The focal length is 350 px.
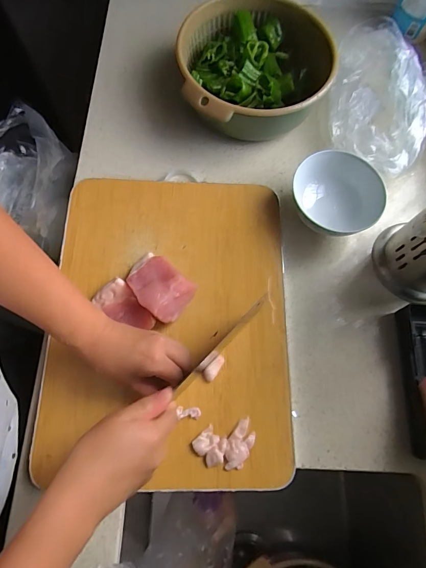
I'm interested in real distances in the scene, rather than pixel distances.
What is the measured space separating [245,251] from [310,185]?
0.451 ft

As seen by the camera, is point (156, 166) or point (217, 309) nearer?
point (217, 309)

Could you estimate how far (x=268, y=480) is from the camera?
39.5 cm

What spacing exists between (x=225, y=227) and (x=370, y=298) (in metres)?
0.223

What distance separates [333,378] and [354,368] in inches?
1.28

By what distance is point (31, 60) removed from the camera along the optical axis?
0.902 m

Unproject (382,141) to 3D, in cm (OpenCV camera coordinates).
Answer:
(24.7, -20.8, 50.9)

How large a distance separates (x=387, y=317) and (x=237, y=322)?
210mm

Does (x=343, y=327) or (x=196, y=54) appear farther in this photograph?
(x=196, y=54)

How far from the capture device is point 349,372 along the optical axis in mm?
455

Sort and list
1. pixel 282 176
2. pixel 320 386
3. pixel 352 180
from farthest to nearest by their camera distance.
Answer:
pixel 282 176
pixel 352 180
pixel 320 386

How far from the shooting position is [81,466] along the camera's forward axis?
0.278 metres

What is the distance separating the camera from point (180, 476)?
0.389m

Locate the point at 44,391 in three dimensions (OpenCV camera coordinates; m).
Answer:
(-0.198, 0.126, 0.412)

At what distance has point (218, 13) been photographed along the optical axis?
548mm

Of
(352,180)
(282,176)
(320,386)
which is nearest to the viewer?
(320,386)

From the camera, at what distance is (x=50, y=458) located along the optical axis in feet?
1.296

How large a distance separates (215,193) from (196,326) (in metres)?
0.189

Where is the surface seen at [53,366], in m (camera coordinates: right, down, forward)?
(-0.190, 0.098, 0.417)

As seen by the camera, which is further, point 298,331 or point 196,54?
point 196,54

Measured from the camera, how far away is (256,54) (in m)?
0.542

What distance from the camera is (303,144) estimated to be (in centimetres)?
56.6

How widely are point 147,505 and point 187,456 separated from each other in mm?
301
